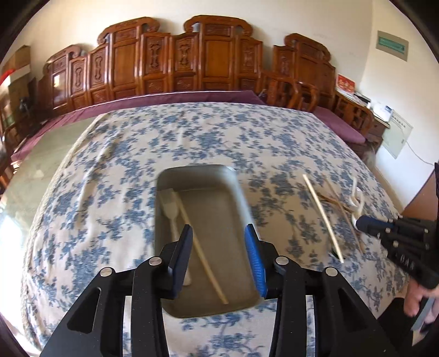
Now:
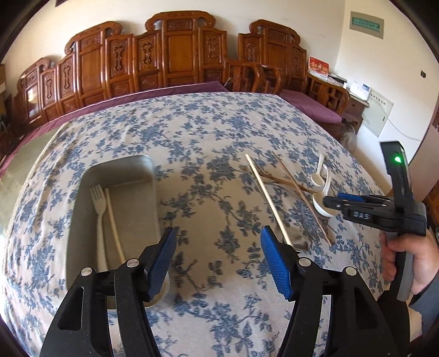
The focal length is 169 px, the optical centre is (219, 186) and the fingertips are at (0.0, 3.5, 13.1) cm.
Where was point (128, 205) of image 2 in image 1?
[202, 211]
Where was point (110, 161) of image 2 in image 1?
[186, 167]
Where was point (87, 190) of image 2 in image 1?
[159, 193]
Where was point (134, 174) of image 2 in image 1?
[209, 182]
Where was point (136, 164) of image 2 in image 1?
[214, 173]
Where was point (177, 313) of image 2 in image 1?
[258, 310]
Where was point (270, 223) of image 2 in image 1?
[322, 234]
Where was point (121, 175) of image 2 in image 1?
[194, 181]
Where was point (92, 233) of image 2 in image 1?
[164, 236]
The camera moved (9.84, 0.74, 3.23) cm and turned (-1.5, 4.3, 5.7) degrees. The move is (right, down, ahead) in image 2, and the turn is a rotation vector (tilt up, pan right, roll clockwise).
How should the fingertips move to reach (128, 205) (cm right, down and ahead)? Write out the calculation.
Match in image 1: (202, 211)
Lens distortion: too large to triangulate
Estimated depth ≈ 23.2 cm
Right of the camera ≈ -13.9 cm
Down from the camera ≈ 2.9 cm
From the fingertips = (right, down, depth) - fingertips = (-13.9, 2.9, 23.2) - (0.0, 3.5, 13.1) = (-13.9, -0.6, 10.1) cm
Is that point where the fingertips would close? no
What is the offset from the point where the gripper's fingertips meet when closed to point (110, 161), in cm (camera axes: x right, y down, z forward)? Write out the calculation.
Match in image 1: (186, 167)
Lens distortion: too large to triangulate
Estimated depth ≈ 22.3 cm
Right of the camera ≈ -17.1 cm
Down from the camera ≈ -3.9 cm
From the fingertips = (right, down, depth) - fingertips = (-17.1, -3.9, 22.3) - (0.0, 3.5, 13.1) = (-17.1, -7.4, 9.2) cm
Is that point where the fingertips would close? no
